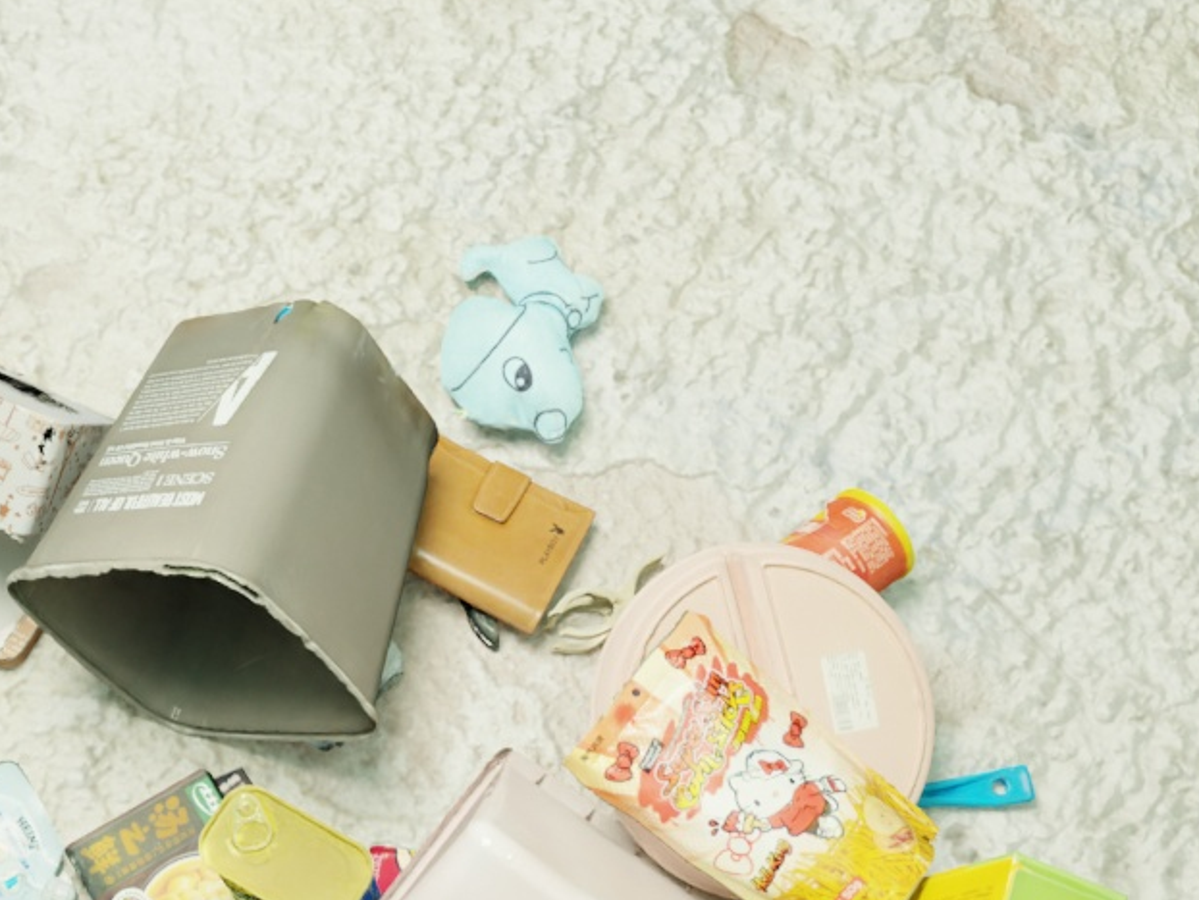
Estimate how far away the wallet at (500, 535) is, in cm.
119.9
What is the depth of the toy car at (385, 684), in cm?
117.1
